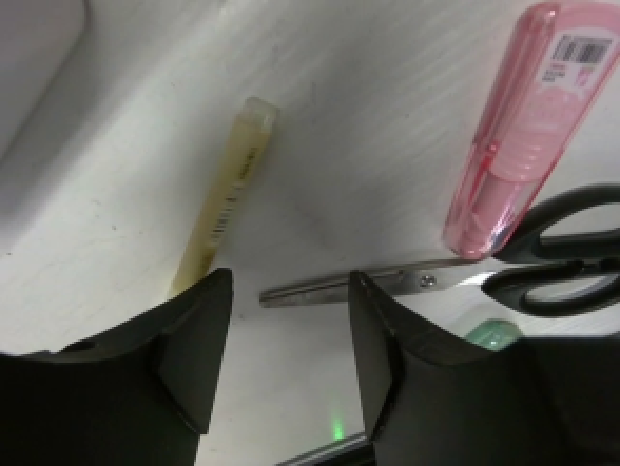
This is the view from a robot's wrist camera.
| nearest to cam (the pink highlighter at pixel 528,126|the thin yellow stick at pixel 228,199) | the pink highlighter |
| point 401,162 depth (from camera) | 12.9 cm |
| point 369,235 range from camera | 14.8 cm |
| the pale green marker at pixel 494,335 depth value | 17.9 cm |
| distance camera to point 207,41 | 10.5 cm |
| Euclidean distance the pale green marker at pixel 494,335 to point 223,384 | 14.2 cm |
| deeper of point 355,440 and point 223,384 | point 355,440 |
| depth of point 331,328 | 18.2 cm |
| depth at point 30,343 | 18.2 cm |
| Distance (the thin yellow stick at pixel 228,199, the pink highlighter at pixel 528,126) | 9.7 cm |
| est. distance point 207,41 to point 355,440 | 25.2 cm |
